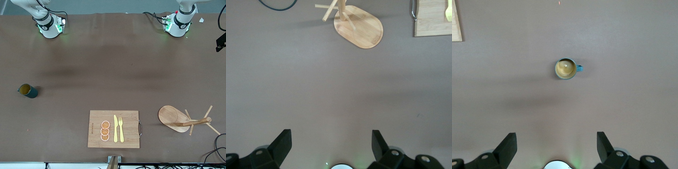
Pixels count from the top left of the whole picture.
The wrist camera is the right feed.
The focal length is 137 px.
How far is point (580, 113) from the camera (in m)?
0.645
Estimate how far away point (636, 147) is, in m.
0.680
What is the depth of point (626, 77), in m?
0.606
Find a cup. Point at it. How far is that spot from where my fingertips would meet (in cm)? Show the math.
Where the fingertips would meet: pixel (556, 134), depth ≈ 16.4 cm
Cup: pixel (566, 68), depth ≈ 59.4 cm
Forward = object depth - fingertip depth = 59.4 - 16.4 = 43.0 cm
Right of the fingertips ≈ 1.4 cm
Down from the fingertips ≈ -13.0 cm
Straight-line distance = √(forward² + right² + down²) = √(43.0² + 1.4² + (-13.0)²) = 44.9 cm
